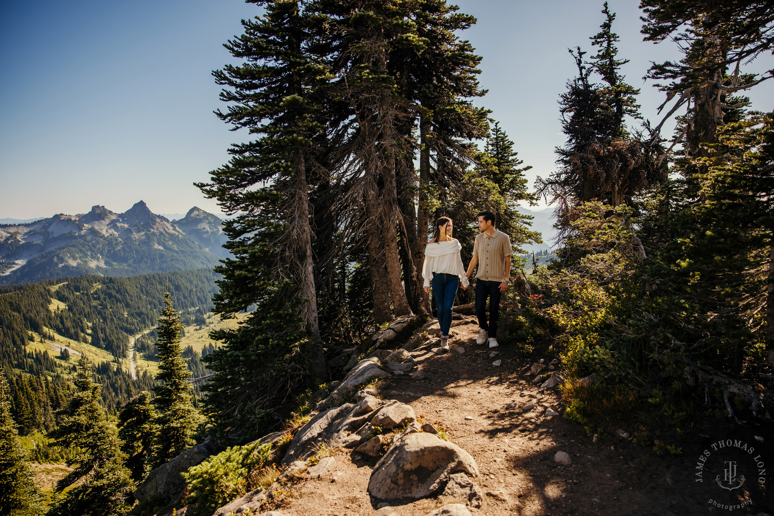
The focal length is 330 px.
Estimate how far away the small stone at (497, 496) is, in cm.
337.9
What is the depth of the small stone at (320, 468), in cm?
429.3
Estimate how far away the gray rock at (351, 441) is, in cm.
471.1
